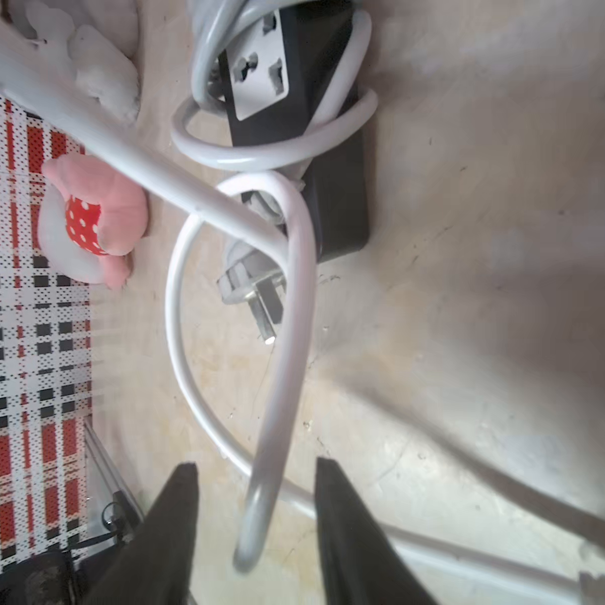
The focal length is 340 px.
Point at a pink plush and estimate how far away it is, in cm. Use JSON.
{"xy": [86, 181], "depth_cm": 31.0}
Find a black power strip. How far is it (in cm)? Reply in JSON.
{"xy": [315, 23], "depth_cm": 11.8}
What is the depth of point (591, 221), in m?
0.10
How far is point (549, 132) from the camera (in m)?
0.10
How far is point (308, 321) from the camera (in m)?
0.09
